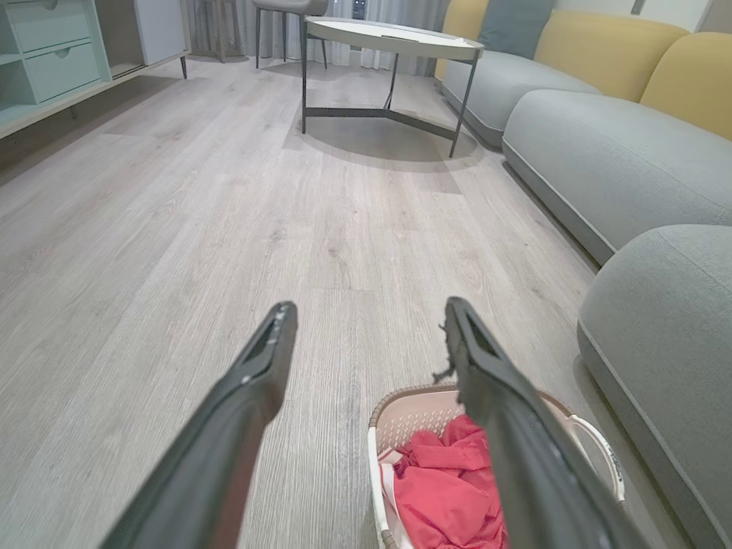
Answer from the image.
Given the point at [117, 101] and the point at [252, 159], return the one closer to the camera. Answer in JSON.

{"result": "point at [252, 159]"}

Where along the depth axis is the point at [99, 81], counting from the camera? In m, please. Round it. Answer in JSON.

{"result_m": 1.5}

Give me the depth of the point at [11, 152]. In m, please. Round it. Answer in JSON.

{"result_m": 1.3}

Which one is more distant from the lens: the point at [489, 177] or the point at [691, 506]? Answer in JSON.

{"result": "point at [489, 177]"}

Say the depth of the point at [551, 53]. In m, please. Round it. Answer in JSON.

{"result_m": 2.3}

